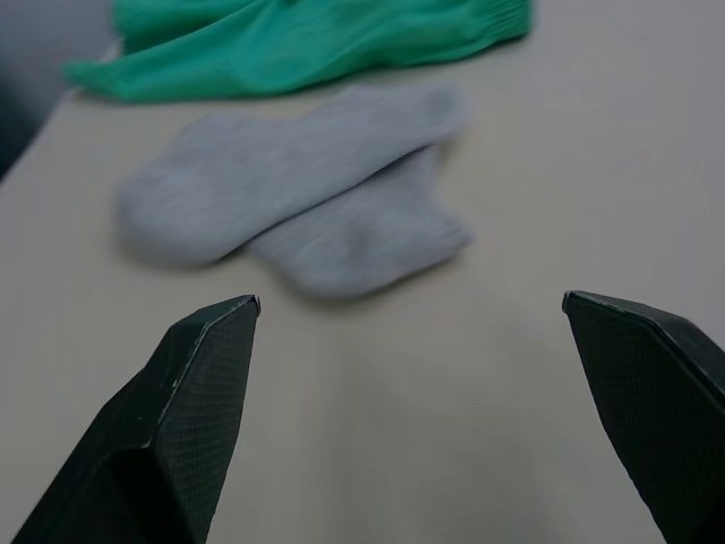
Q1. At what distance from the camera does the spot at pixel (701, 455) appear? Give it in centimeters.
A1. Around 6.0 cm

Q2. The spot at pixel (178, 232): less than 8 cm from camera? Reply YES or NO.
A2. NO

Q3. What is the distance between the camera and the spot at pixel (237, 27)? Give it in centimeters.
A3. Around 34.2 cm

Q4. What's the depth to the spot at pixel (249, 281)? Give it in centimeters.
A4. Around 18.4 cm

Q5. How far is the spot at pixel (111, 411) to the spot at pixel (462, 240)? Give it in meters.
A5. Around 0.122 m

